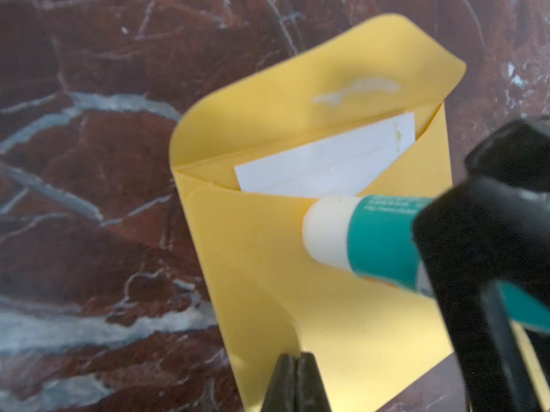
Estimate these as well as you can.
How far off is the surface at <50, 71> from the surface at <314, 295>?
Roughly 92 mm
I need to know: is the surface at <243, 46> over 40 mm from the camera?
Yes
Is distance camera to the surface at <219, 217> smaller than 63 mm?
No
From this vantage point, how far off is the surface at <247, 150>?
Roughly 87 mm
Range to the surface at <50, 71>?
Roughly 68 mm
